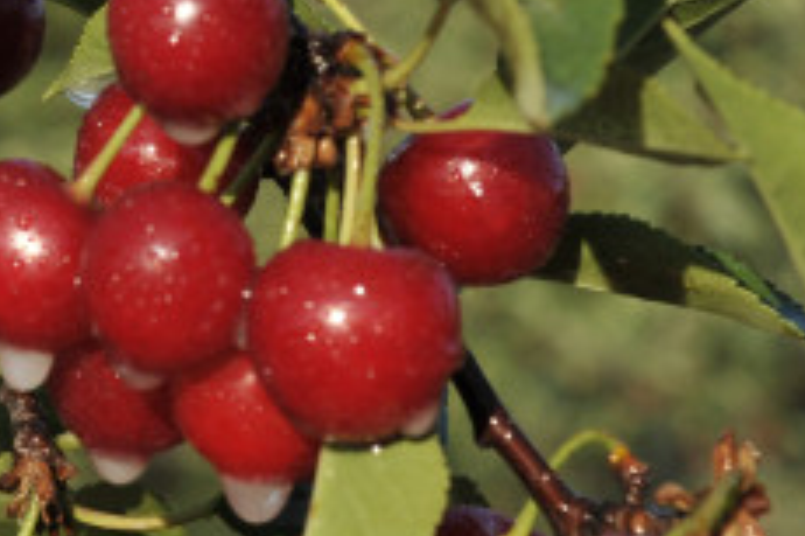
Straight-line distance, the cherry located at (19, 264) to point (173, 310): 2.2 cm.
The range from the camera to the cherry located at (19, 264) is 34.4 cm.
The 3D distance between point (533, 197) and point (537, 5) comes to 3.7 cm.
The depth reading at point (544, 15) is 31.2 cm.
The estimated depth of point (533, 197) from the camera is 34.3 cm.
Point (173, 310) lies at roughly 32.9 cm from the camera.
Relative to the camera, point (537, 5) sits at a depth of 31.3 cm.
